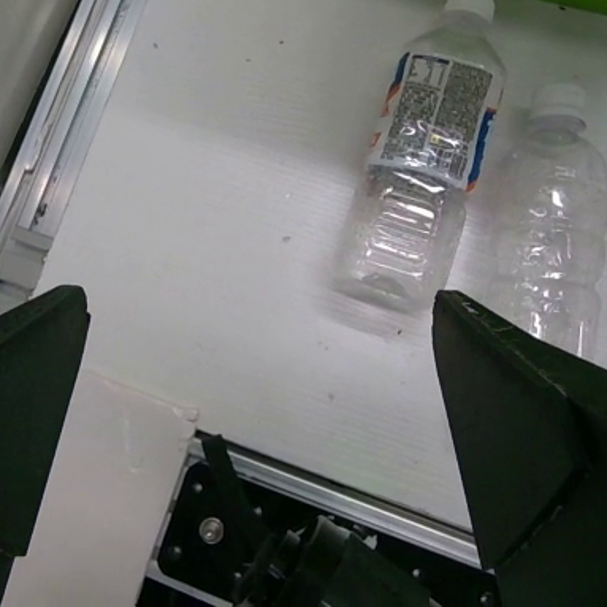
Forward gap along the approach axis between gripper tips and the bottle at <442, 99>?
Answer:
around 19.7 centimeters
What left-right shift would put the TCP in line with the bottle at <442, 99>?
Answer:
9.6 centimeters to the right
